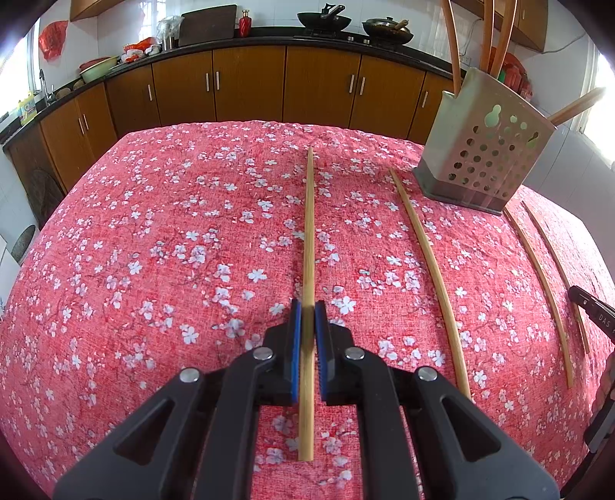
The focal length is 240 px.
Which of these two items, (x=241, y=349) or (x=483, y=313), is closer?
(x=241, y=349)

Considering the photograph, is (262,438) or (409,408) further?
(262,438)

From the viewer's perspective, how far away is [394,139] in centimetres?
30.3

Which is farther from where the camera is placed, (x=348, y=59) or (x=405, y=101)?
(x=405, y=101)

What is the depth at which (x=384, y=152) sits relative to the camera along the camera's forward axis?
0.268 m

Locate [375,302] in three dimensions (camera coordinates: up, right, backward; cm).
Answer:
(-3.2, 4.2, -14.0)

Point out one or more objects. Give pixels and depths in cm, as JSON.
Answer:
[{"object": "red floral cloth", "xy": [153, 250], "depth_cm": 14.6}, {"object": "wooden chopstick", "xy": [308, 230], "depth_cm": 16.8}, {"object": "perforated grey utensil holder", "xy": [485, 153], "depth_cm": 16.7}]

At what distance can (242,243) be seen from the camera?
15.8cm

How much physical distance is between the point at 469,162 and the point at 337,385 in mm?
230

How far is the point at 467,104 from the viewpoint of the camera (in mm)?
136

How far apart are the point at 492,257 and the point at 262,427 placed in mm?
231

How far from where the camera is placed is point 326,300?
0.137m

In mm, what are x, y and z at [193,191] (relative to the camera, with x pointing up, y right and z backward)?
(53, -101, -189)

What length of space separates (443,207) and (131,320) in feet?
0.936

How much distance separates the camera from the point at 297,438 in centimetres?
8.8

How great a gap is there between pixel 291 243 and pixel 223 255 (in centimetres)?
4.7

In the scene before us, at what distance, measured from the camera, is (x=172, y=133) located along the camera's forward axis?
267mm

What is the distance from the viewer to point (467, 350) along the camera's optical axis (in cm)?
12.0
